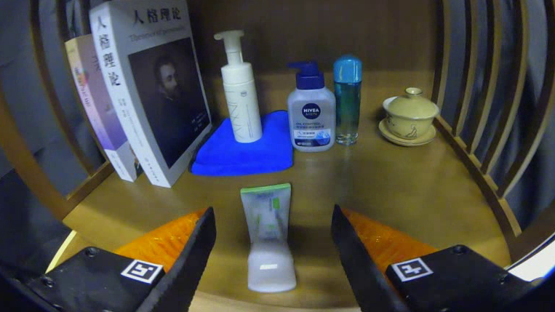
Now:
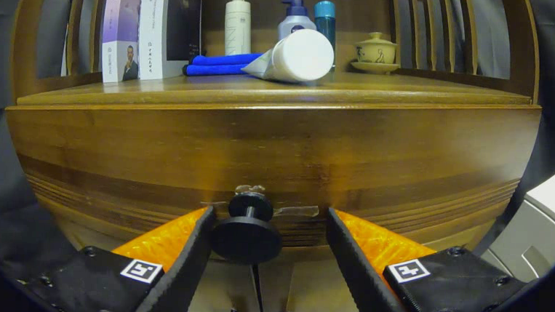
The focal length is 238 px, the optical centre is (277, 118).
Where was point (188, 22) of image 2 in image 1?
[182, 100]
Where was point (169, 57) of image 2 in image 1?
[171, 159]
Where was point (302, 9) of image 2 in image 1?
[316, 77]
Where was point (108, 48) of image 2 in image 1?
[110, 155]
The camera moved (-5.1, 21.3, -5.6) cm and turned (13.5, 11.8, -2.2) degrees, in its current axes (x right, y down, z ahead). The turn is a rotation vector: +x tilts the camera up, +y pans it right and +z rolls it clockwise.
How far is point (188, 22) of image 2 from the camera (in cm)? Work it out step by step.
In image 1: (182, 100)
Lens distortion: too large to triangulate
Estimated depth ≈ 34.2 cm
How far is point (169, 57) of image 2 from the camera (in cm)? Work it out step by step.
In image 1: (171, 159)
Lens distortion: too large to triangulate
Estimated depth ≈ 28.9 cm
